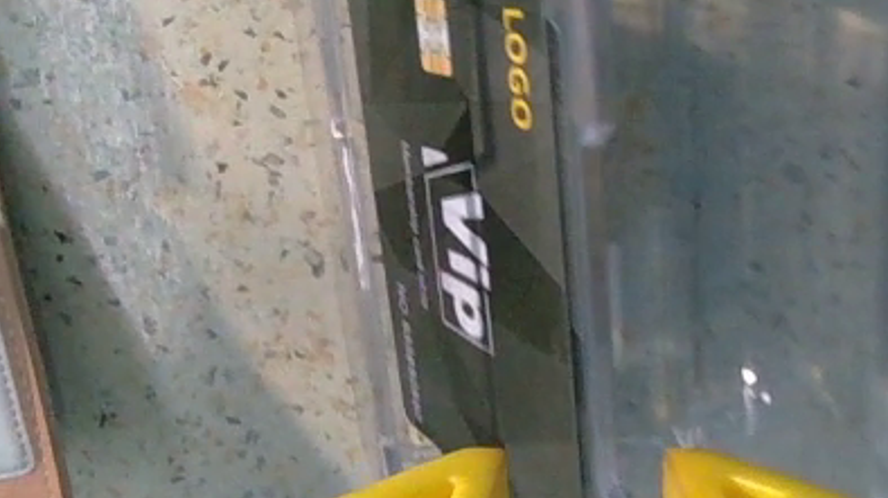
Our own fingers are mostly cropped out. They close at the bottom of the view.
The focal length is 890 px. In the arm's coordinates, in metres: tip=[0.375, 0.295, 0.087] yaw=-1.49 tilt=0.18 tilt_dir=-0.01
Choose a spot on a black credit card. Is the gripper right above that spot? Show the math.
Black credit card: pixel (465, 269)
Where the gripper would land: (580, 374)
Error right in the image: about -0.016 m
Error up in the image: about 0.007 m
Image right, in the arm's axes = (cos(yaw), sin(yaw)) = (cos(-1.49), sin(-1.49)) = (0.081, -0.997)
Image up, in the arm's axes = (-sin(yaw), cos(yaw)) = (0.997, 0.081)
Move = error right * image right + error up * image up = -0.016 * (0.081, -0.997) + 0.007 * (0.997, 0.081) = (0.006, 0.017) m
Goal = tip + move = (0.375, 0.295) + (0.006, 0.017) = (0.381, 0.312) m
Distance to move = sqrt(0.006^2 + 0.017^2) = 0.018 m
Lined up (within 0.02 m)? 0.018 < 0.02, so yes
